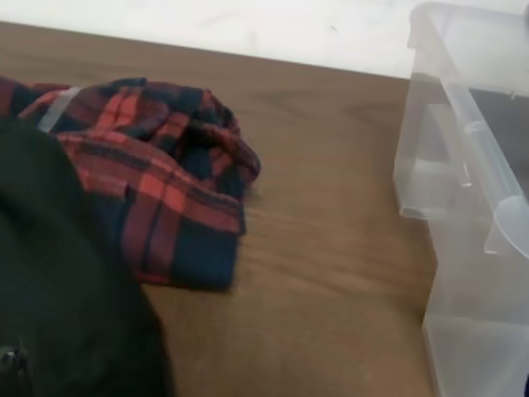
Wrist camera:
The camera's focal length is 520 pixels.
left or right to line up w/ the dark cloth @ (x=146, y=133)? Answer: Left, that's it.
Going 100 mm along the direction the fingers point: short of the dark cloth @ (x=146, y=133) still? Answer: yes
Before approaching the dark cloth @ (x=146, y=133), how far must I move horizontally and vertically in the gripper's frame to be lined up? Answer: It's 79 mm left and 44 mm down.
